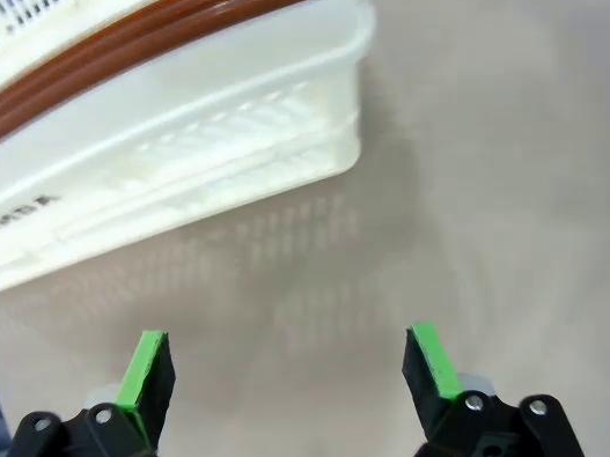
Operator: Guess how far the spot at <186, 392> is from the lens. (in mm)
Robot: 280 millimetres.
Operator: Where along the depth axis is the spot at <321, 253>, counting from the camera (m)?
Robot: 0.278 metres.
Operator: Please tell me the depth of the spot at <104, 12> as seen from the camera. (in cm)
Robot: 31.5 centimetres.
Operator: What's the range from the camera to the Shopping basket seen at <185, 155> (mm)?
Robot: 177 millimetres.
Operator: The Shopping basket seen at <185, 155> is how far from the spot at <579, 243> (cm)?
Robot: 26.6 centimetres.
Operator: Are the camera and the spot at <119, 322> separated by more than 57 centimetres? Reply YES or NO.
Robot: NO.
